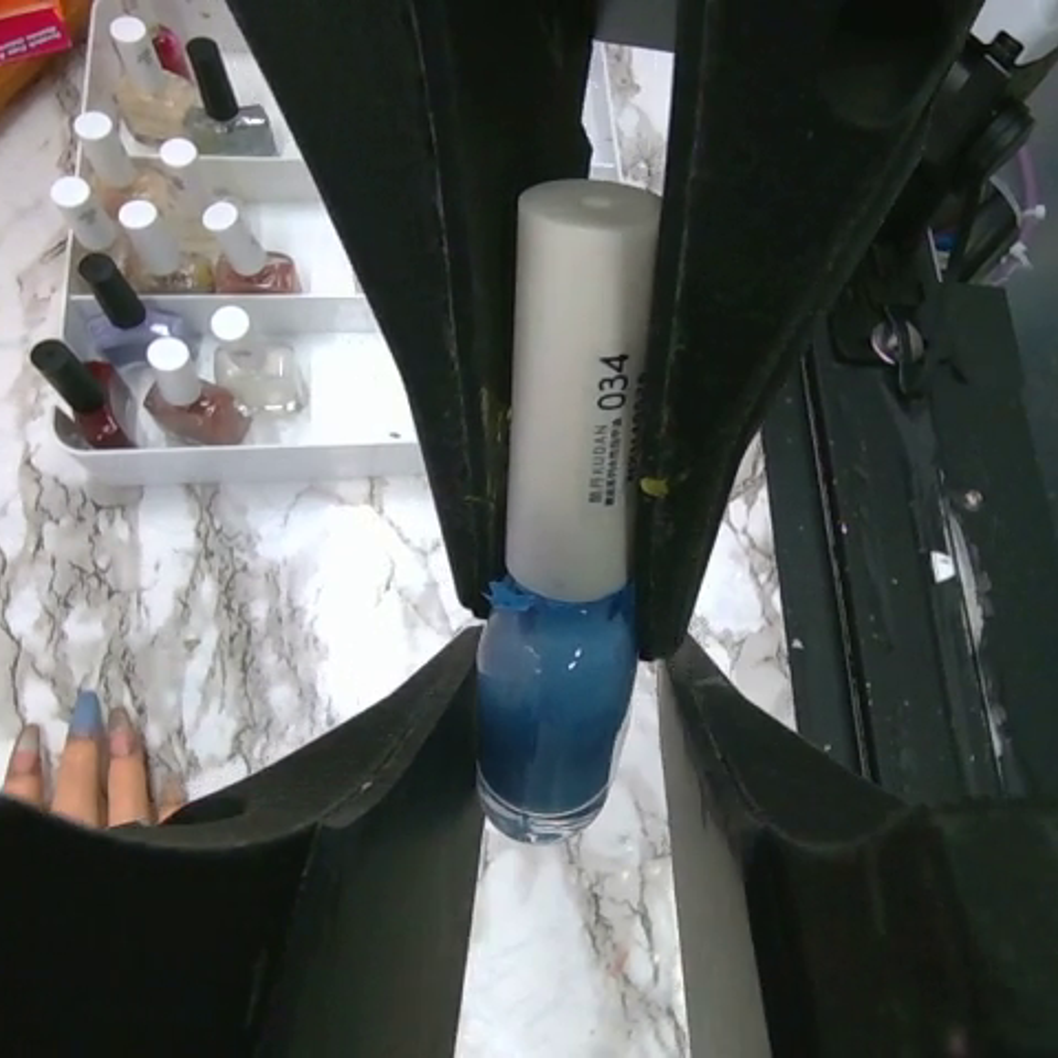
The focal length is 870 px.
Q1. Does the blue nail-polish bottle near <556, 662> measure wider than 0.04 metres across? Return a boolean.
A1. False

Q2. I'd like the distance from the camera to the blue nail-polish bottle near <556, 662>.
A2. Approximately 0.104 metres

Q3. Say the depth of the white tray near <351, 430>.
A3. Approximately 0.420 metres

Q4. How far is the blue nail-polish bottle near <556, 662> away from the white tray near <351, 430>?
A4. Approximately 0.344 metres

